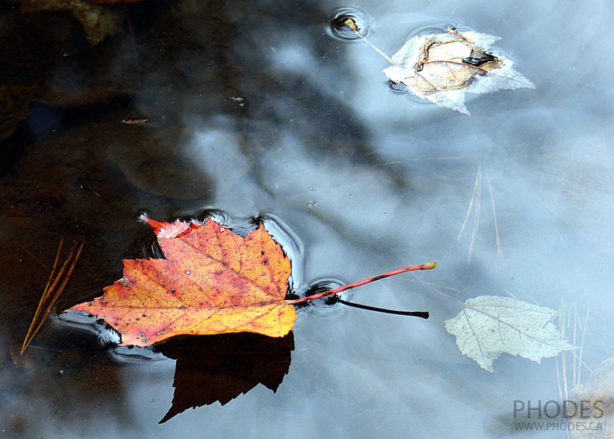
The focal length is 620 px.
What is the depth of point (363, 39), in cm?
27.5
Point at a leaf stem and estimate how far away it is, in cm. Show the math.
Location: (363, 282)
Edges: (287, 302), (437, 263)
Span in pixels = sqrt((437 - 287)^2 + (302 - 263)^2) = 155 px
True span: about 5.1 cm
Distance from the camera = focal length * true span / span in pixels = 620 * 5.1 / 155 = 20.4 cm
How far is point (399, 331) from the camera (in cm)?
20.3
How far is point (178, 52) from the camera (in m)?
0.27
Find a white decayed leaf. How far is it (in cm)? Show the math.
Location: (453, 67)
Edges: (384, 69), (534, 86)
Span in pixels = sqrt((534 - 384)^2 + (86 - 69)^2) = 151 px
True span: about 6.4 cm
Distance from the camera = focal length * true span / span in pixels = 620 * 6.4 / 151 = 26.3 cm
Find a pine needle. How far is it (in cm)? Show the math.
Location: (53, 291)
Edges: (21, 354), (76, 242)
Span in pixels = sqrt((76 - 21)^2 + (354 - 242)^2) = 125 px
True span: about 4.2 cm
Distance from the camera = focal length * true span / span in pixels = 620 * 4.2 / 125 = 20.8 cm
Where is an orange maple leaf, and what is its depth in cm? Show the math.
Location: (199, 286)
Edges: (70, 308), (289, 273)
Span in pixels = sqrt((289 - 70)^2 + (308 - 273)^2) = 222 px
True span: about 6.9 cm
Distance from the camera = focal length * true span / span in pixels = 620 * 6.9 / 222 = 19.3 cm
